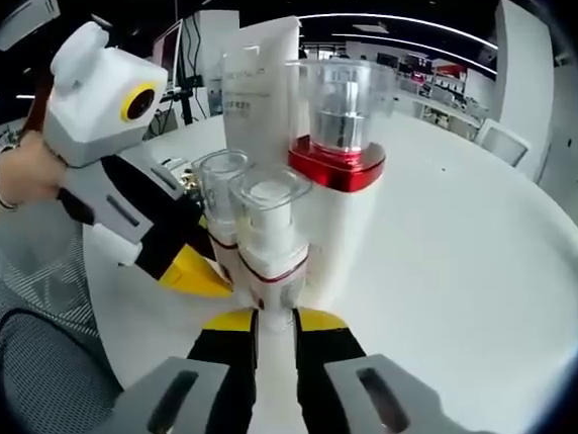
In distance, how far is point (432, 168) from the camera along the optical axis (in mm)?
368

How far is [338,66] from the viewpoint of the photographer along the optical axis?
60 mm

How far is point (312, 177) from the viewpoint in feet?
0.26

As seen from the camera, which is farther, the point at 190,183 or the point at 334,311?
the point at 190,183

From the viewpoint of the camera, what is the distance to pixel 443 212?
254 millimetres

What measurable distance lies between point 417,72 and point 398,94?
2645 millimetres

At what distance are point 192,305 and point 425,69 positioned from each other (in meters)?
5.13

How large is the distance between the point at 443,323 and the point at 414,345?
0.04 meters

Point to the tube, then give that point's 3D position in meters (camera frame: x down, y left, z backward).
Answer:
(260, 72), at (-0.066, 0.012, -0.081)

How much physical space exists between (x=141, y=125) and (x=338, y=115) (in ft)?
0.42

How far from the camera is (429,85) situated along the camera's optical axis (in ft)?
9.12

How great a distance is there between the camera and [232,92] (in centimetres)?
9.4

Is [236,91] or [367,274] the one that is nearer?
[236,91]

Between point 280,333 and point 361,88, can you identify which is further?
point 280,333

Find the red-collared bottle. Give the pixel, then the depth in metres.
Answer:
[335, 174], 0.075 metres

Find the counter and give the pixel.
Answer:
(482,274)

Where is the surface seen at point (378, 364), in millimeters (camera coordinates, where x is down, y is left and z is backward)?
(48, -30, -53)

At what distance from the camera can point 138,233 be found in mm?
95

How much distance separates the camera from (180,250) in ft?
0.37

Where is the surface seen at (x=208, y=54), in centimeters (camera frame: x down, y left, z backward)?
(-308.6, 147.2, -295.1)
